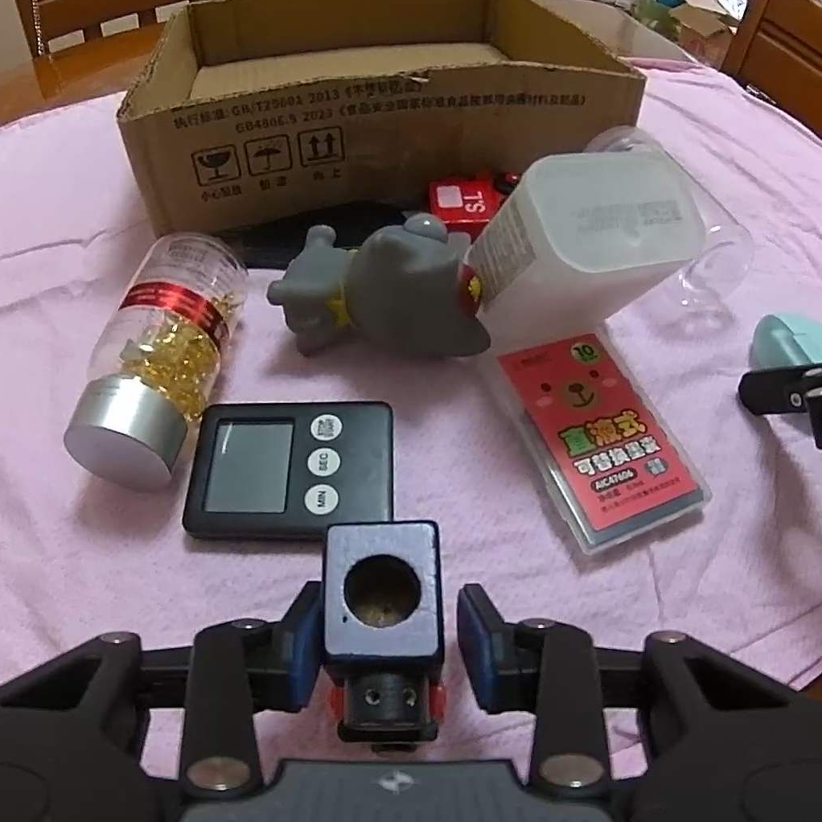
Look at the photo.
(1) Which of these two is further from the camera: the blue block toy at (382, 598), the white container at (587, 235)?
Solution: white container
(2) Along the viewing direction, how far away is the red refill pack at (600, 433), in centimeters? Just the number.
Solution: 19.9
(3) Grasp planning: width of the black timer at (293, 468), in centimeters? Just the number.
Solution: 6.7
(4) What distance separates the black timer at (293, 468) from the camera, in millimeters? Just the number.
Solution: 193
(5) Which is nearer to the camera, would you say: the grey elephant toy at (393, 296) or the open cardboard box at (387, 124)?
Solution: grey elephant toy
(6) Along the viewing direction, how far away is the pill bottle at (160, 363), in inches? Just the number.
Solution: 7.1
